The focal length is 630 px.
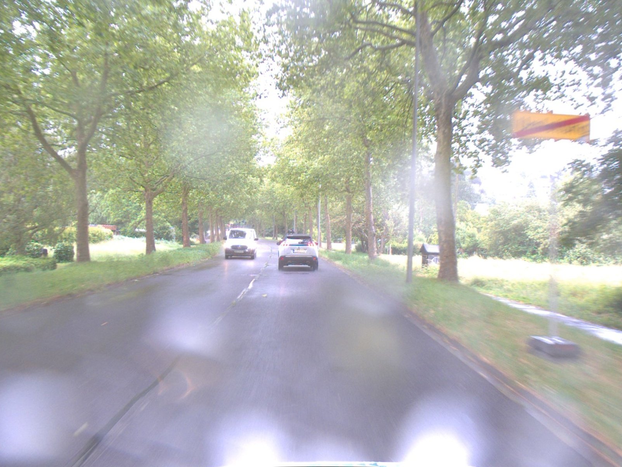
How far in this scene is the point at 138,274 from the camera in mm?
21242

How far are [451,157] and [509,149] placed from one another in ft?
51.8

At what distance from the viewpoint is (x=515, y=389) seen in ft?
20.8

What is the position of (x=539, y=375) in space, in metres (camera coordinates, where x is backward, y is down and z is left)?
(-6.43, 1.39, -2.36)

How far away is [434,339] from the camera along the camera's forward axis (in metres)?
9.48

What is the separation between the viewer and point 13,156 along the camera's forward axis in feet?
112

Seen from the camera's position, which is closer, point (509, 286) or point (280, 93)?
point (280, 93)

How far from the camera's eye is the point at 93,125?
2676 cm

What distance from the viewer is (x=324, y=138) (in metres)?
38.0

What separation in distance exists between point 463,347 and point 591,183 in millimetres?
15016

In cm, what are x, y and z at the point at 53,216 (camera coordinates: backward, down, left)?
(-3915, -103, 1595)

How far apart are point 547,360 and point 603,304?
2067 centimetres

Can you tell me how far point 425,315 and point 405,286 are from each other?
4.93 m

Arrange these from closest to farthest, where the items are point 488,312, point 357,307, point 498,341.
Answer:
1. point 498,341
2. point 488,312
3. point 357,307

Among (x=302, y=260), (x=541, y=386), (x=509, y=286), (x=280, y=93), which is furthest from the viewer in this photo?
(x=509, y=286)

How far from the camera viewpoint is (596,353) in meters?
7.97

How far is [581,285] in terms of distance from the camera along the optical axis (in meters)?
29.0

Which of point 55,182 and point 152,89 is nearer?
point 152,89

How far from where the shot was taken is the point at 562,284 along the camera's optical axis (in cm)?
3024

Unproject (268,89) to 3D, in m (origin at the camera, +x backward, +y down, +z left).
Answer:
(-24.93, -5.46, 1.71)

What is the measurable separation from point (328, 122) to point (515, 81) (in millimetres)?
29915

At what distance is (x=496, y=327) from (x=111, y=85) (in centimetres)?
1964

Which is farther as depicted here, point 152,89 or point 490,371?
point 152,89
